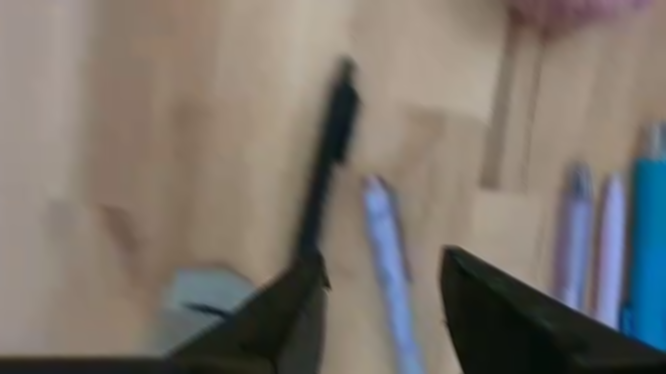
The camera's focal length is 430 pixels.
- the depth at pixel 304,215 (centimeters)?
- ~17.9 cm.
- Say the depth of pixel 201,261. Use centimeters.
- ~17.8 cm.
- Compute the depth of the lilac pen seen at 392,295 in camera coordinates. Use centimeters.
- ~18.2 cm.
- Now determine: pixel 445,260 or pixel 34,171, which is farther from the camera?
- Pixel 34,171.
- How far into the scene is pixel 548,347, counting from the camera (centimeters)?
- ~5.9 cm.
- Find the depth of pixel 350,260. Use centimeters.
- ~18.4 cm.
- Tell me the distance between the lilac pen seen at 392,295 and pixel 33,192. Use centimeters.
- ~15.1 cm.
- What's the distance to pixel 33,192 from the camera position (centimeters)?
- ~16.8 cm.
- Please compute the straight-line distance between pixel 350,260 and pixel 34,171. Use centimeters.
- ~13.1 cm.
